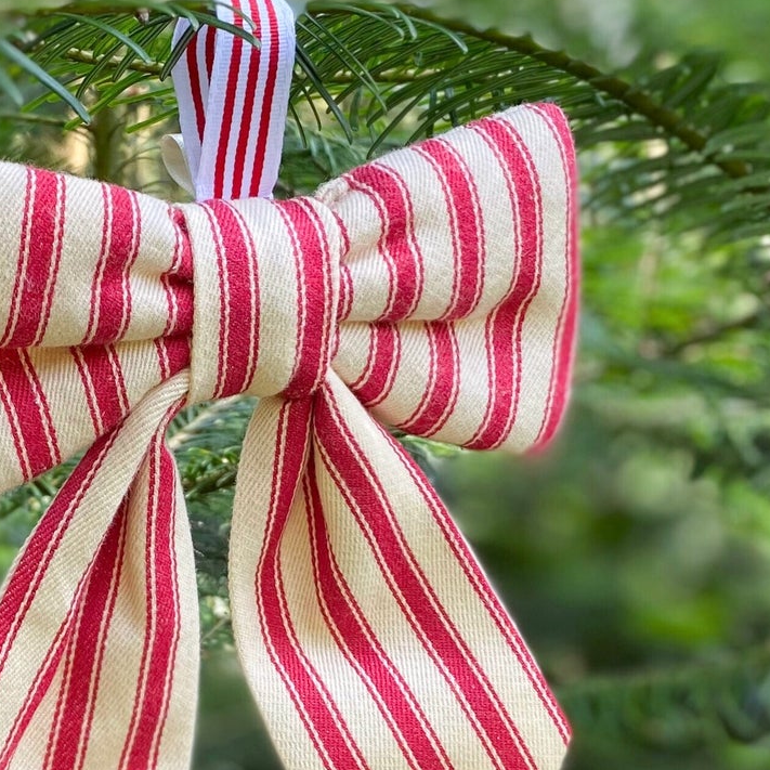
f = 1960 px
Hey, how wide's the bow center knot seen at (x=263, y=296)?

About 22 mm

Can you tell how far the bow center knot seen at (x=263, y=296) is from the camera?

About 285 mm

